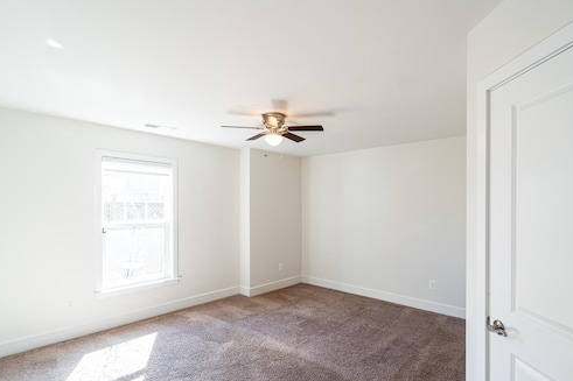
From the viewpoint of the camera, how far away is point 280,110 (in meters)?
3.01

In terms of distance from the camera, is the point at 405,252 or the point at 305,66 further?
the point at 405,252

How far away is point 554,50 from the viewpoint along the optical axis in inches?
43.4

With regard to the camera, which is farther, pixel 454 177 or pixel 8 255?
pixel 454 177

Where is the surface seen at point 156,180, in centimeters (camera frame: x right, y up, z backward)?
(-183, 13, -432)

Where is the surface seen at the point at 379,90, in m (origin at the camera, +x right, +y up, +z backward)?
(0.81, 0.85, -2.47)

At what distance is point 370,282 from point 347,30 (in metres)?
4.12

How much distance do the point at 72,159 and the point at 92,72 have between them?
1686 mm

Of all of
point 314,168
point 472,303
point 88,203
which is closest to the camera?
point 472,303

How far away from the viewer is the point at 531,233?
1165 millimetres

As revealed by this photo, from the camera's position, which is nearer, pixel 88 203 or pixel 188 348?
pixel 188 348

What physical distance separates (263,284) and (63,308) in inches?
108

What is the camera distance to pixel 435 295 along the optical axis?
13.2ft

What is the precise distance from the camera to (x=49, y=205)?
338 centimetres

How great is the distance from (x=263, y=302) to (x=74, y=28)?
13.1ft

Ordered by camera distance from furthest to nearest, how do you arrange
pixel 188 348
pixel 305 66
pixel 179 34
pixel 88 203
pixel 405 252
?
pixel 405 252 → pixel 88 203 → pixel 188 348 → pixel 305 66 → pixel 179 34

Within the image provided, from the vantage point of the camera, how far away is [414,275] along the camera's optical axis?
4245 millimetres

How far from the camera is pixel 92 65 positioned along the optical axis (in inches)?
87.1

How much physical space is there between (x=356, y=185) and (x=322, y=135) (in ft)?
4.72

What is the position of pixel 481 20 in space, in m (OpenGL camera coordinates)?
(1.06, 0.91, -1.55)

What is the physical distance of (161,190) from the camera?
4369 millimetres

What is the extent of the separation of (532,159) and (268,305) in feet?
13.1

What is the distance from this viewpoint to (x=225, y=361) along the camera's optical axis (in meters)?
2.79
